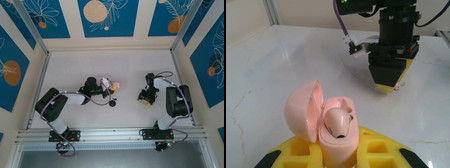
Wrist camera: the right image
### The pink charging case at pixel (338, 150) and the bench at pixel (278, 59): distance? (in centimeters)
The distance separating the pink charging case at pixel (338, 150) and the bench at pixel (278, 59) is roughly 40.3 cm.

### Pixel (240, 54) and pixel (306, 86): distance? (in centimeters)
The distance separating pixel (240, 54) and pixel (306, 86) is roughly 47.9 cm.

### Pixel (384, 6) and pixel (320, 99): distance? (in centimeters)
The distance separating pixel (384, 6) and pixel (320, 99) is roughly 20.2 cm.

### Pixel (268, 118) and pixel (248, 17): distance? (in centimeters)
The distance separating pixel (268, 118) and pixel (248, 17) is roughly 51.7 cm.

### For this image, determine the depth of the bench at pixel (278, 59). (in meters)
The bench at pixel (278, 59) is at a depth of 0.408 m.

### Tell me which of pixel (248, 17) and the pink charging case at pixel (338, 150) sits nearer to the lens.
Between pixel (248, 17) and the pink charging case at pixel (338, 150), the lens is nearest to the pink charging case at pixel (338, 150).

